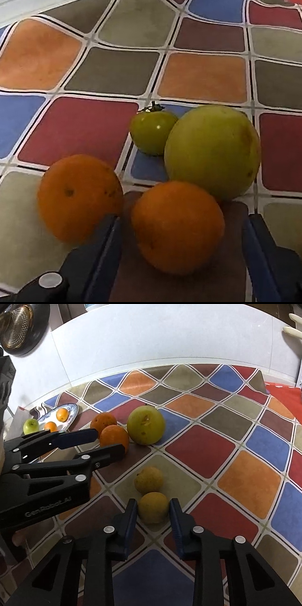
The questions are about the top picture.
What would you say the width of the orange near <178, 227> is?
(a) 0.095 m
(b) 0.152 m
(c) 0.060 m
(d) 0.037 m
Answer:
d
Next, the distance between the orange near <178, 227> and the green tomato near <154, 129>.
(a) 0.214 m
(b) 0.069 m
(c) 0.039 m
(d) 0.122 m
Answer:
b
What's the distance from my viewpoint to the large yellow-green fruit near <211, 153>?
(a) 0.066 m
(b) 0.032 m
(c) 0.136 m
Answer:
c
